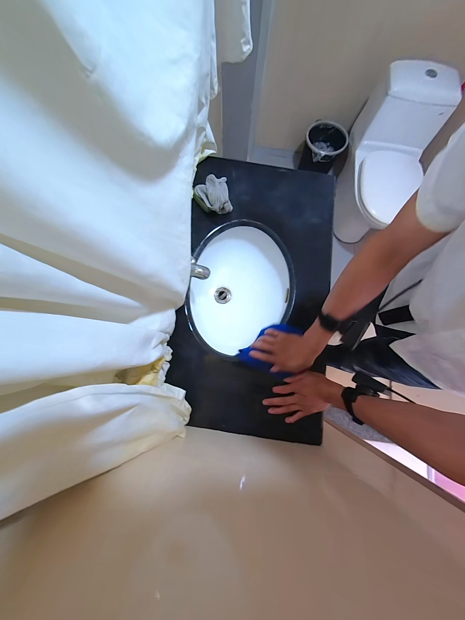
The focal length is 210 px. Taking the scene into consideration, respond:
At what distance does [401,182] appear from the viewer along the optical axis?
1340 millimetres

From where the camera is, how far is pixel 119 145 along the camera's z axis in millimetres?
216

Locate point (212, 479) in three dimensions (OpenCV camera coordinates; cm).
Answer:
(-4.8, 41.8, 50.5)

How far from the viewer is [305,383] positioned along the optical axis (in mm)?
512

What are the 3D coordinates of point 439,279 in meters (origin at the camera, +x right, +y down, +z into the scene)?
(0.271, -0.040, 0.269)

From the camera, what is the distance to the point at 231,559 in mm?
353

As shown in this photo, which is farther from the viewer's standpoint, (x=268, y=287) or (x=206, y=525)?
(x=268, y=287)

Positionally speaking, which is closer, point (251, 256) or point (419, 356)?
point (419, 356)

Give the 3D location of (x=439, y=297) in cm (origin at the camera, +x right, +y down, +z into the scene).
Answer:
(27.6, -1.6, 27.5)

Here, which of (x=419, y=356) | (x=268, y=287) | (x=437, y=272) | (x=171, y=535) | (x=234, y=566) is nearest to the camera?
(x=437, y=272)

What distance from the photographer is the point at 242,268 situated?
2.531 ft

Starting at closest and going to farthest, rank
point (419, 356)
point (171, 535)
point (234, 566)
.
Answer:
point (234, 566), point (171, 535), point (419, 356)

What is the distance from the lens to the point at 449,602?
33.1 centimetres

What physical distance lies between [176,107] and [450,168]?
32.2 cm

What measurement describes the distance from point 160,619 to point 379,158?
1.894 meters

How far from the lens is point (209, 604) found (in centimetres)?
28.5

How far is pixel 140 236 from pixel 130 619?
0.493 m

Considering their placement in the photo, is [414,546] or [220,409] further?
[220,409]

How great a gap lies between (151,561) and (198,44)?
2.461ft

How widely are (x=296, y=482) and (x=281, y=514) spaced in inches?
3.45

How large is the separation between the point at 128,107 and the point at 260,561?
2.191ft

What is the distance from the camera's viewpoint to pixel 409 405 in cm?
33.9

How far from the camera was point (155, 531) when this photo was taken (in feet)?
1.243
